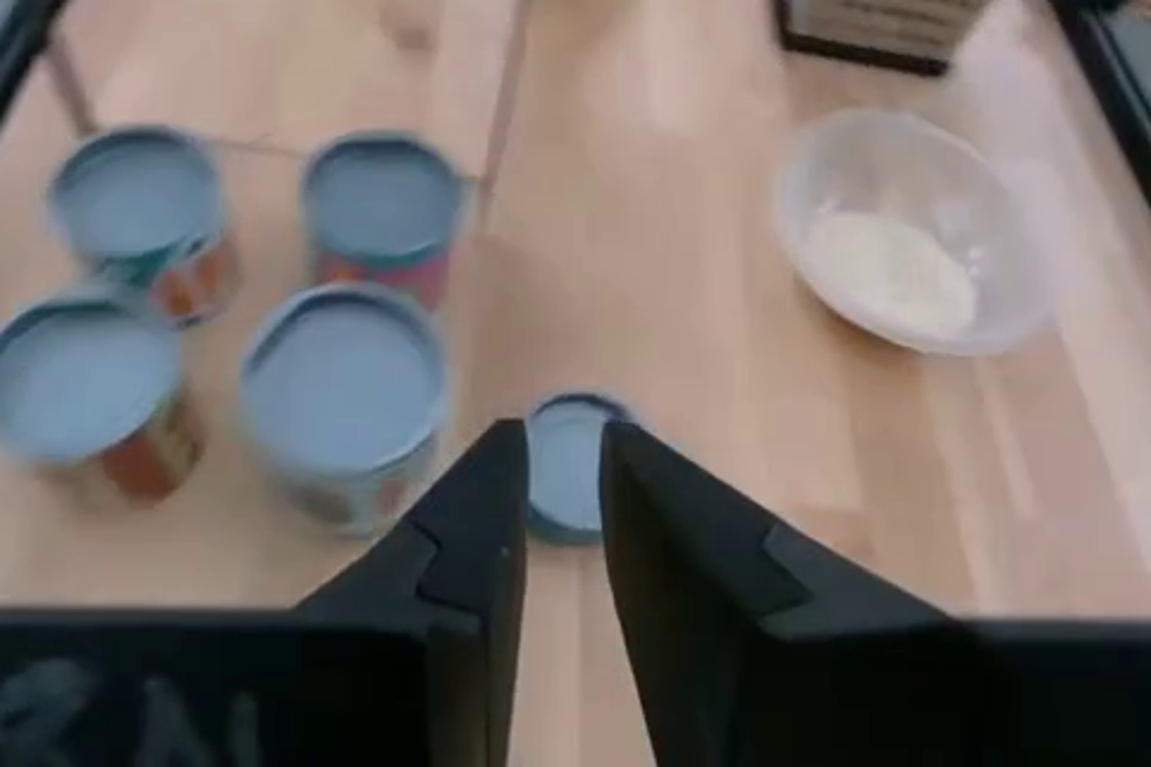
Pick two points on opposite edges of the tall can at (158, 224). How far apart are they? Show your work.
Actual size ≈ 5.6 cm
Endpoints: (69, 246), (225, 209)
Size in the image = √((225 - 69)² + (246 - 209)²) = 160 px
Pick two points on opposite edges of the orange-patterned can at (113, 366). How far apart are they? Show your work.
Actual size ≈ 6.1 cm
Endpoints: (53, 471), (149, 306)
Size in the image = √((149 - 53)² + (471 - 306)²) = 191 px
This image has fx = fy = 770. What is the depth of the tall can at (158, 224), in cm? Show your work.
Depth = focal length × actual size / size in the image = 770 × 5.6 / 160 = 26.9 cm
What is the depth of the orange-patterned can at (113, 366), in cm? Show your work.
Depth = focal length × actual size / size in the image = 770 × 6.1 / 191 = 24.6 cm
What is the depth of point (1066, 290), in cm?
46.2
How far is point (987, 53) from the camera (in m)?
0.577
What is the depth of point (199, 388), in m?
0.313
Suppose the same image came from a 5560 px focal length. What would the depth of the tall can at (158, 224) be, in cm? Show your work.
Depth = focal length × actual size / size in the image = 5560 × 5.6 / 160 = 194.6 cm
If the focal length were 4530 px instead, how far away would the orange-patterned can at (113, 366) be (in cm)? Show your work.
Depth = focal length × actual size / size in the image = 4530 × 6.1 / 191 = 144.7 cm
